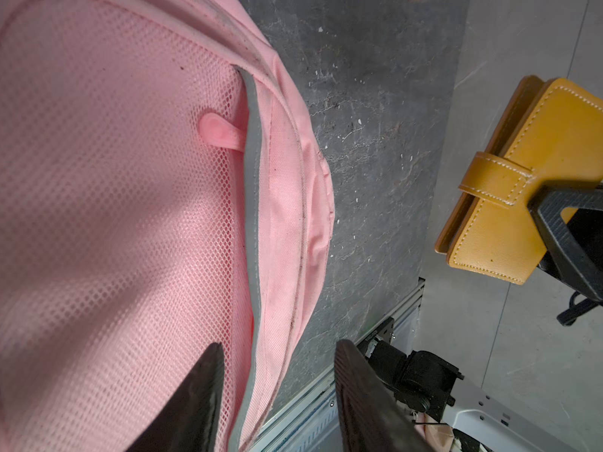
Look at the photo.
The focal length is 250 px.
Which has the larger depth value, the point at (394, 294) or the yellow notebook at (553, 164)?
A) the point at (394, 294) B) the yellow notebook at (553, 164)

A) the point at (394, 294)

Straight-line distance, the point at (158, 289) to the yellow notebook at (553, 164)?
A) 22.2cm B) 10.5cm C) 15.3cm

A) 22.2cm

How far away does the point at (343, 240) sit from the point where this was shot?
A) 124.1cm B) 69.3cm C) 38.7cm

C) 38.7cm

